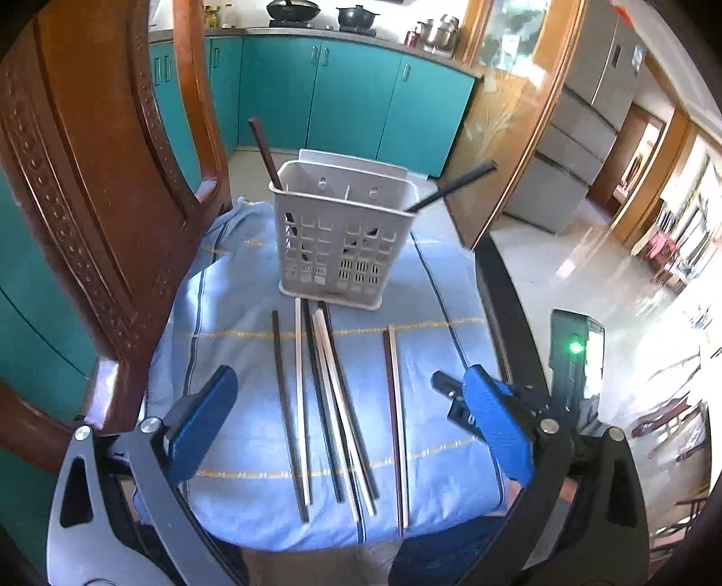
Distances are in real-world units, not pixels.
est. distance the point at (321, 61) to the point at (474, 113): 84.4cm
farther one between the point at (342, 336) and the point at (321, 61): the point at (321, 61)
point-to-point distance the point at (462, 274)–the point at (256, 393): 34.6cm
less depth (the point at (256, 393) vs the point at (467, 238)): the point at (256, 393)
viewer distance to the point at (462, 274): 42.1cm
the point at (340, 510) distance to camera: 20.0cm
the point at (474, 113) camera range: 116.6cm
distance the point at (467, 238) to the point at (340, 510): 127.5cm
